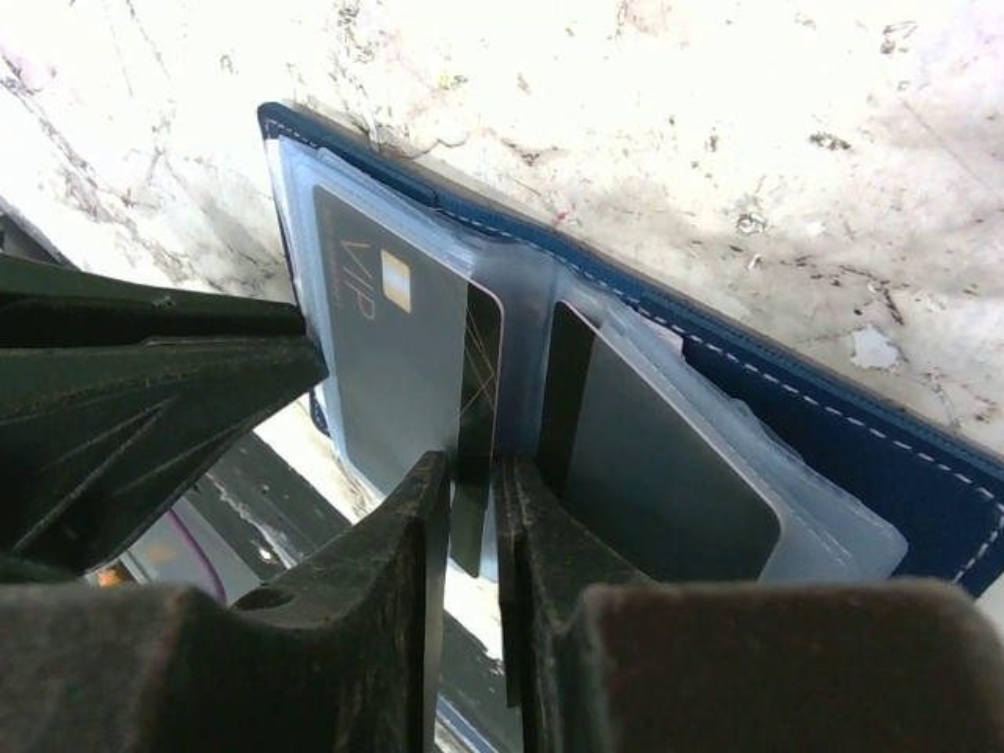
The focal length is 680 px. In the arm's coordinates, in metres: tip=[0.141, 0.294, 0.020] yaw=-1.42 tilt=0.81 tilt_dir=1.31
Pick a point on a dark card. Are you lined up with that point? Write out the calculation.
Dark card: pixel (647, 485)
Spot straight below the gripper: (504, 445)
Offset right in the image ≈ 0.041 m
Offset up in the image ≈ 0.020 m (measured parallel to the ground, though from here the point appears below the landing spot)
Image right, in the arm's axes = (cos(yaw), sin(yaw)) = (cos(-1.42), sin(-1.42)) = (0.150, -0.989)
Image up, in the arm's axes = (-sin(yaw), cos(yaw)) = (0.989, 0.150)
Move = offset right × image right + offset up × image up = 0.041 × (0.150, -0.989) + 0.020 × (0.989, 0.150) = (0.026, -0.038) m
Goal = tip + move = (0.141, 0.294) + (0.026, -0.038) = (0.167, 0.256) m
Distance to move = √(0.026² + (-0.038)²) = 0.046 m
Lined up (within 0.02 m)? 0.046 ≥ 0.02, so no
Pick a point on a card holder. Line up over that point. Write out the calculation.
Card holder: pixel (960, 501)
Spot straight below the gripper: (504, 445)
Offset right in the image ≈ 0.082 m
Offset up in the image ≈ 0.038 m (measured parallel to the ground, though from here the point appears below the landing spot)
Image right, in the arm's axes = (cos(yaw), sin(yaw)) = (cos(-1.42), sin(-1.42)) = (0.150, -0.989)
Image up, in the arm's axes = (-sin(yaw), cos(yaw)) = (0.989, 0.150)
Move = offset right × image right + offset up × image up = 0.082 × (0.150, -0.989) + 0.038 × (0.989, 0.150) = (0.050, -0.075) m
Goal = tip + move = (0.141, 0.294) + (0.050, -0.075) = (0.191, 0.219) m
Distance to move = √(0.050² + (-0.075)²) = 0.090 m
Lined up to begin with (within 0.02 m)? 0.090 ≥ 0.02, so no
